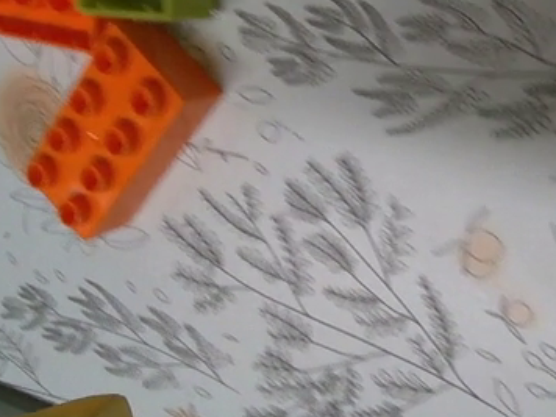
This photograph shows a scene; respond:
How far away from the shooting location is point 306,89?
169 millimetres

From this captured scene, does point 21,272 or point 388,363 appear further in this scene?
point 21,272

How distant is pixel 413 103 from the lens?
15.5 cm

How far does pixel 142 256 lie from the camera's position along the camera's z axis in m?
0.218

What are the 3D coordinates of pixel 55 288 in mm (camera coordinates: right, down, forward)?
(-83, 30, 245)

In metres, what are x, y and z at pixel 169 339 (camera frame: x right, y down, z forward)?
(-0.037, 0.046, 0.222)

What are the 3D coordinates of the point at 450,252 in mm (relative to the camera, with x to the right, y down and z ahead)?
(46, 12, 160)

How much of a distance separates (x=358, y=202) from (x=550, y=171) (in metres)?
0.053

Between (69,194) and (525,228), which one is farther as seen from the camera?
(69,194)

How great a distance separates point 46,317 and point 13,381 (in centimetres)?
4.3

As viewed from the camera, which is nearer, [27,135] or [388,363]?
[388,363]

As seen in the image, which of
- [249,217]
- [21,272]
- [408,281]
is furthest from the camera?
[21,272]

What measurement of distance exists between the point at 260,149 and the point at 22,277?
0.409ft

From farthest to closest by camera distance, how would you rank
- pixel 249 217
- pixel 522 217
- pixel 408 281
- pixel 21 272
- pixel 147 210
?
pixel 21 272
pixel 147 210
pixel 249 217
pixel 408 281
pixel 522 217

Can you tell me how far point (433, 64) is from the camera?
149 millimetres

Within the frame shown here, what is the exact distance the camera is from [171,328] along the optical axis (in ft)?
0.723

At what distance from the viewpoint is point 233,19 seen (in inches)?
6.90

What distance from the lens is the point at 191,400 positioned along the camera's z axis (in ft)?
0.736

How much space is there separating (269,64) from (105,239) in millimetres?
93

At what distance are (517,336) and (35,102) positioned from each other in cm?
17.7

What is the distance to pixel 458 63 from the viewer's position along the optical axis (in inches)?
5.75

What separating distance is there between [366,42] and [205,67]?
52 mm

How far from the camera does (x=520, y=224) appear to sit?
148mm
